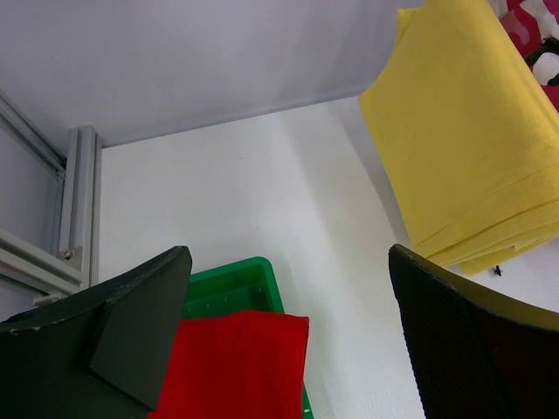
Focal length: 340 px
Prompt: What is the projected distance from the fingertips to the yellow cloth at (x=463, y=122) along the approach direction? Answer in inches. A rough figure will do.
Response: Approximately 8 inches.

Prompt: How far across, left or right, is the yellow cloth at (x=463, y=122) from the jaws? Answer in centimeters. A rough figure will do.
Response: 17 centimeters to the right, roughly.

